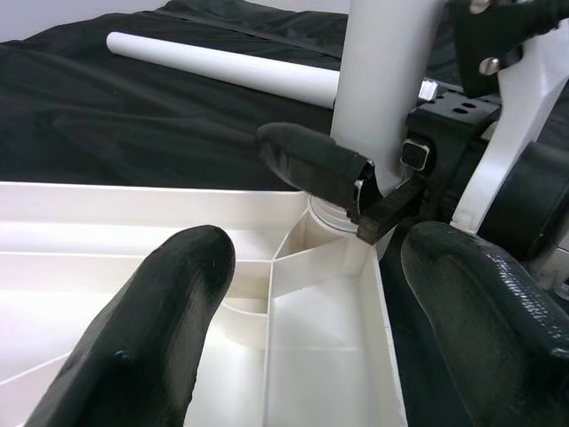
The estimated depth of the spot at (346, 281) from the camera is 208 mm.
Measured from the camera, the spot at (516, 220) is 121 mm away.
The range from the camera to the spot at (348, 191) is 143 mm.
Between the spot at (348, 191) and the spot at (346, 281), the distance is 81 mm.
The spot at (534, 242) and the spot at (259, 211) sit about 146 mm from each other.
Of the spot at (44, 293) and the spot at (534, 242), the more remote from the camera is the spot at (44, 293).
